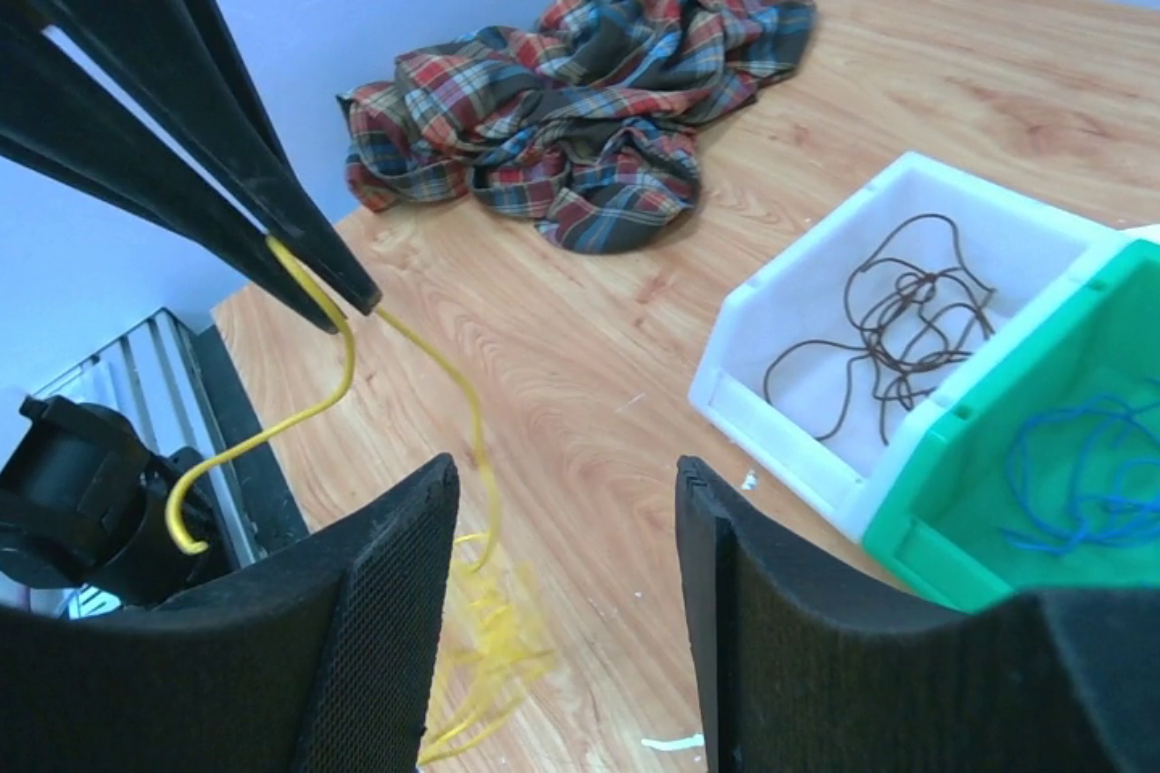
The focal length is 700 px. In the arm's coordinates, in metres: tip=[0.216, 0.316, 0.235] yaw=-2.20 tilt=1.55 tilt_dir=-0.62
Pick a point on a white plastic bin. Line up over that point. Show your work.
White plastic bin: pixel (1031, 248)
Spot straight below the gripper: (715, 720)
Offset right in the image: about 0.188 m
Offset up in the image: about 0.192 m
Image right, in the arm's axes = (cos(yaw), sin(yaw)) = (cos(-2.20), sin(-2.20)) = (-0.589, -0.808)
Image up, in the arm's axes = (-sin(yaw), cos(yaw)) = (0.808, -0.589)
Move = offset right * image right + offset up * image up = 0.188 * (-0.589, -0.808) + 0.192 * (0.808, -0.589) = (0.044, -0.265) m
Target = tip + move = (0.216, 0.316) + (0.044, -0.265) = (0.260, 0.051) m
Distance to move = sqrt(0.044^2 + (-0.265)^2) = 0.269 m
Lined up to begin with (within 0.02 m)? 0.269 >= 0.02, so no
